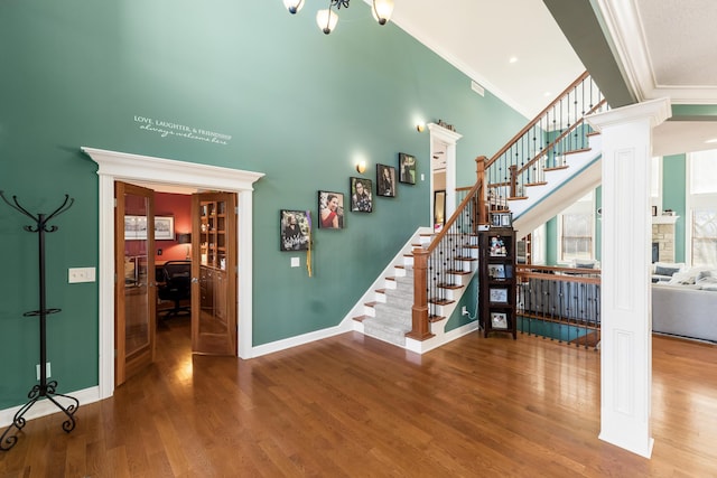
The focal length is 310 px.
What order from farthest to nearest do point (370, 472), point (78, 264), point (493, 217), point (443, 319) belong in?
1. point (493, 217)
2. point (443, 319)
3. point (78, 264)
4. point (370, 472)

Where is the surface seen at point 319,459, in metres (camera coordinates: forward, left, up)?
(2.13, 0.26, -1.51)

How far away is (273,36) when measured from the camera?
409 cm

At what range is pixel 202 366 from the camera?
3660 millimetres

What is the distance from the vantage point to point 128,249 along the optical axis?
3307mm

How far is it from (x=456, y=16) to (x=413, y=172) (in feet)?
9.44

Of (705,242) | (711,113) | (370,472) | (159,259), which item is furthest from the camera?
(705,242)

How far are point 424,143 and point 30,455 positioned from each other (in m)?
6.42

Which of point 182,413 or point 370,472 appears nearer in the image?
point 370,472

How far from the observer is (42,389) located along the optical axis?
2.53 metres

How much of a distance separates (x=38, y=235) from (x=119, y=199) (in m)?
0.67

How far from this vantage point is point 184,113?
3414mm

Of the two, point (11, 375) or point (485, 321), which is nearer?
point (11, 375)

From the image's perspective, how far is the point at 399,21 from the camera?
572cm

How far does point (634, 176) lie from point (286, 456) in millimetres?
3105

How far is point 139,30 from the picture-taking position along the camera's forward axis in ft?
10.3

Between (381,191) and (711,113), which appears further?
(381,191)

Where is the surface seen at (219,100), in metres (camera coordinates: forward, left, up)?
(3.65, 1.64, 1.63)

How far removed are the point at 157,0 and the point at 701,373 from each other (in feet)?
23.1

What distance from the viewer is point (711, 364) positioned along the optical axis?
359 centimetres

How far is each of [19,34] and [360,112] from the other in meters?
3.82

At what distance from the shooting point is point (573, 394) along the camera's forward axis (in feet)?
9.68

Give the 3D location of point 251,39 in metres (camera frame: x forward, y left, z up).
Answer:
(3.90, 1.34, 2.50)
